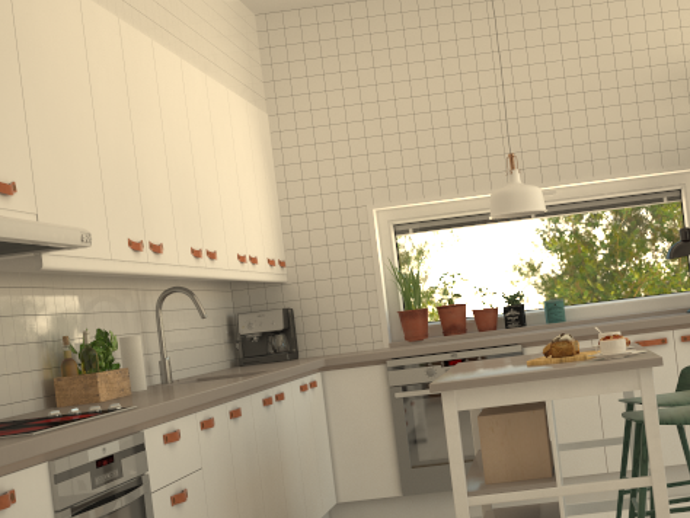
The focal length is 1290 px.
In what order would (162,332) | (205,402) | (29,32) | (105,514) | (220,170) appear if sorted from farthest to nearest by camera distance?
(220,170) > (162,332) > (205,402) > (29,32) > (105,514)

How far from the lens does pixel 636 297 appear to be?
7253 millimetres

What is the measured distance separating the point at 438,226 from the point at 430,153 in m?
0.44

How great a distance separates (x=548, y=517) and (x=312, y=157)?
2.90 meters

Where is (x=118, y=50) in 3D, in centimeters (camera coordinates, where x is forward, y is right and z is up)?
(487, -82, 76)

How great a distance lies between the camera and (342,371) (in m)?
6.77

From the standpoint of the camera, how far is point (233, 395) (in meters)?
4.99

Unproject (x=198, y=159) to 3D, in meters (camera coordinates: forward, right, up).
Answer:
(5.79, -0.64, 0.44)

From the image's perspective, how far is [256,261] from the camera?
6575 millimetres

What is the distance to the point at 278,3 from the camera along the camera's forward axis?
7270 millimetres

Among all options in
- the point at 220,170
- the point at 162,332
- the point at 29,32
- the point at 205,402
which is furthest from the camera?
the point at 220,170

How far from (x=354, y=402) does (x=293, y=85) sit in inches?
74.4

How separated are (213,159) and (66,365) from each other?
66.9 inches

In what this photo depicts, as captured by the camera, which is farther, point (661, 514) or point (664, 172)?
point (664, 172)

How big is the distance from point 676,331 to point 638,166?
1.07m

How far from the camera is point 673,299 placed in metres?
7.19

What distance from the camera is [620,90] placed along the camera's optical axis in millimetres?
7135

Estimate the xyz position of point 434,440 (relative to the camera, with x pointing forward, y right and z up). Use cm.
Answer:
(666, 46, -94)

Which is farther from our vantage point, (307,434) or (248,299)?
(248,299)

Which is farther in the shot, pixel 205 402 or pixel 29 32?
pixel 205 402

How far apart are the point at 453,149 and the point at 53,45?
11.2ft

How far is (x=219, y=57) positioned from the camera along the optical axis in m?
6.46

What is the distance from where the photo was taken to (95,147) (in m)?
4.47
